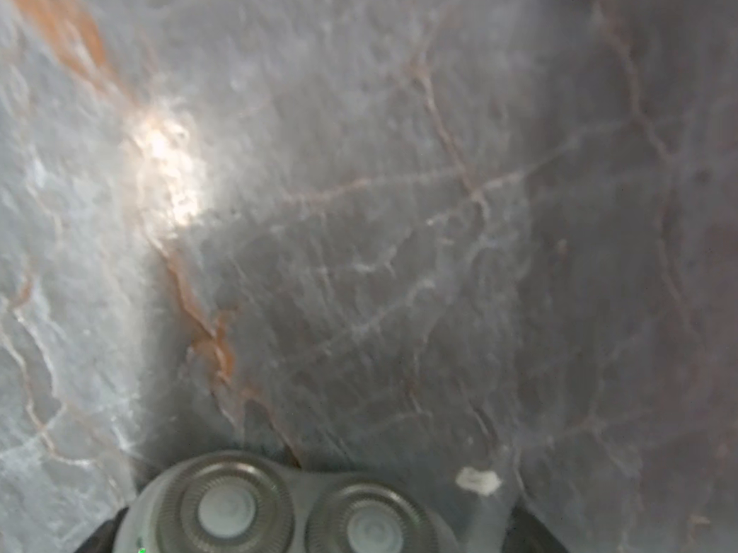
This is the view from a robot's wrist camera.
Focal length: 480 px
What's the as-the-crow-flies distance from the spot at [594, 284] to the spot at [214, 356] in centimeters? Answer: About 6.1 centimeters
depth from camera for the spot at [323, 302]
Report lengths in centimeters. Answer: About 7.6 centimeters
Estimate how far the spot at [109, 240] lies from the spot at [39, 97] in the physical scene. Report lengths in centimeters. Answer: About 2.1 centimeters
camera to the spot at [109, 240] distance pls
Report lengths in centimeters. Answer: About 7.1 centimeters
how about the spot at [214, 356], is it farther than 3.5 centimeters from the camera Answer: Yes
